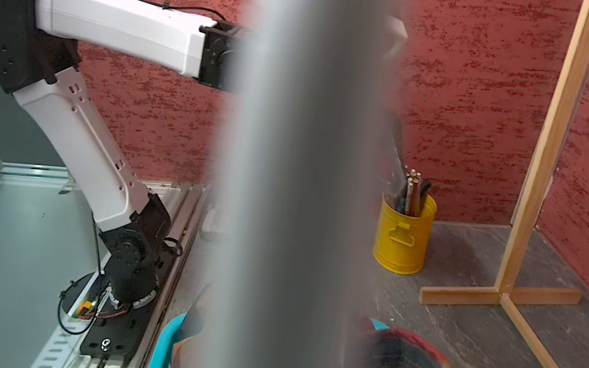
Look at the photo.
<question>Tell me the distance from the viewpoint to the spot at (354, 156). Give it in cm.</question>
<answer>7 centimeters.</answer>
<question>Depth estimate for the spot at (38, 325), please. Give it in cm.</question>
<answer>55 centimeters.</answer>
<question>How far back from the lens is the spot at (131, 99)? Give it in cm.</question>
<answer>78 centimeters.</answer>
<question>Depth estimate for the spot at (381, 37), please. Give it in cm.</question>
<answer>7 centimeters.</answer>
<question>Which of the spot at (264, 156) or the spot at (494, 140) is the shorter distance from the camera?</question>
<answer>The spot at (264, 156).</answer>
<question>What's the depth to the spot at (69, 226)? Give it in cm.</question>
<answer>72 centimeters.</answer>
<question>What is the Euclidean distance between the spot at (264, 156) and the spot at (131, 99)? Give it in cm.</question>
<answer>80 centimeters.</answer>
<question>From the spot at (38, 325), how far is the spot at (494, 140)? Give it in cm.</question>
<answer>87 centimeters.</answer>
